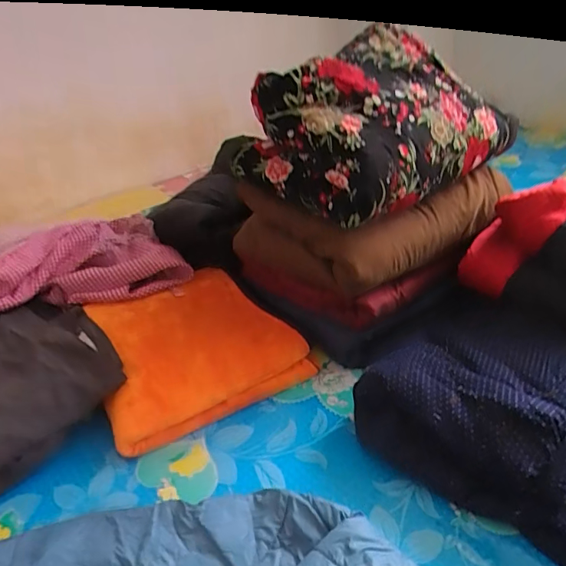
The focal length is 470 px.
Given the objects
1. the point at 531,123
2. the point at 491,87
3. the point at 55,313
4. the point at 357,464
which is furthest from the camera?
the point at 531,123

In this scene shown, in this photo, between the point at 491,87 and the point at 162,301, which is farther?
the point at 491,87

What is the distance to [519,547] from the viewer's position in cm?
47.9

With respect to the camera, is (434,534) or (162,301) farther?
(162,301)

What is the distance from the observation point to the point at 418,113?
613 mm

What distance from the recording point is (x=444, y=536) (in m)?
0.496

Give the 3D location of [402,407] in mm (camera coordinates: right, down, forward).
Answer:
(139, 145, 547)

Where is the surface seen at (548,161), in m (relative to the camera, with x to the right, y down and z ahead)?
(0.727, -0.333, 1.285)

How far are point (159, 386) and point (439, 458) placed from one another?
14.59 inches

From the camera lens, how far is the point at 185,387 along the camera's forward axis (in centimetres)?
65.3

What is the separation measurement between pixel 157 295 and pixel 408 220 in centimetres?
43.4

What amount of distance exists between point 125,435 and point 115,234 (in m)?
0.427

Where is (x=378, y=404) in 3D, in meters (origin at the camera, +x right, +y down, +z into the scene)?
(0.115, 0.147, 0.568)

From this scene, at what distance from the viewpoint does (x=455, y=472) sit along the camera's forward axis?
0.503 m

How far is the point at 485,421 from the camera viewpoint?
1.643ft

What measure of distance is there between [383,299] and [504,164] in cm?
82.8

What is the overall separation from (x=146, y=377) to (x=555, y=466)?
50.3 cm

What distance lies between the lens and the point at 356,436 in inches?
23.98

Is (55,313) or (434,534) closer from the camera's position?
(434,534)

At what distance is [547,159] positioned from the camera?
1290 millimetres

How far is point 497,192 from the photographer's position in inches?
30.21

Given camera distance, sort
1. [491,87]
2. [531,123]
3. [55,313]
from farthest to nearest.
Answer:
[531,123] > [491,87] > [55,313]

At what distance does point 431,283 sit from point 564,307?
0.189m
